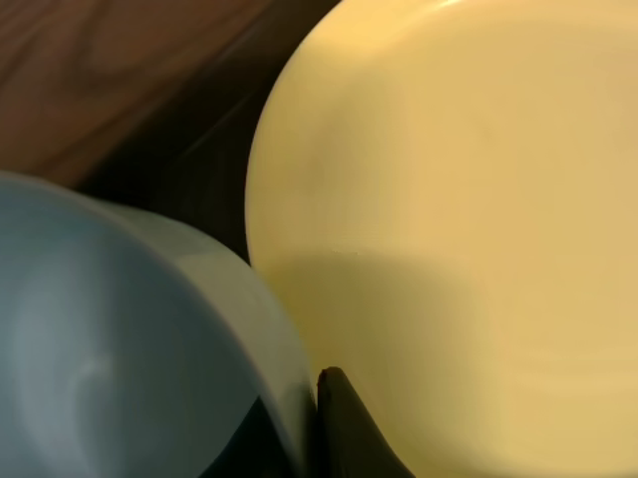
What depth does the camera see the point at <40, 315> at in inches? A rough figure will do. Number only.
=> 5
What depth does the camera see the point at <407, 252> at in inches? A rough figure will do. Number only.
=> 5
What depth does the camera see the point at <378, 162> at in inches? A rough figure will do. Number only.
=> 6
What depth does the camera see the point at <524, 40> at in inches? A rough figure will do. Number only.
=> 6
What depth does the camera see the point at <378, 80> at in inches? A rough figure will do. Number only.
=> 6
